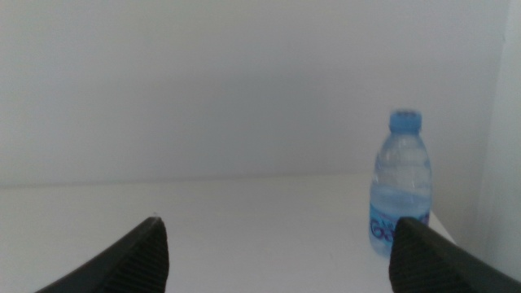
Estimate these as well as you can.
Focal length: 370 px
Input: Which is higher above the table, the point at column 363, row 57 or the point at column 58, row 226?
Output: The point at column 363, row 57 is higher.
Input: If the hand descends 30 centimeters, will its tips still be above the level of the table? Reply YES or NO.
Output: NO
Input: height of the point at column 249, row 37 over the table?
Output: It's 23 centimeters up.
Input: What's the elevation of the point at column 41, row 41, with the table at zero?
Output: It's 24 centimeters up.
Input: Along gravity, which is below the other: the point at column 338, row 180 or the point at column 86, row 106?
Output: It's the point at column 338, row 180.
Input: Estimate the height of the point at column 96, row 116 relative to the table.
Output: It's 12 centimeters up.
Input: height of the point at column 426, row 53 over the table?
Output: It's 19 centimeters up.
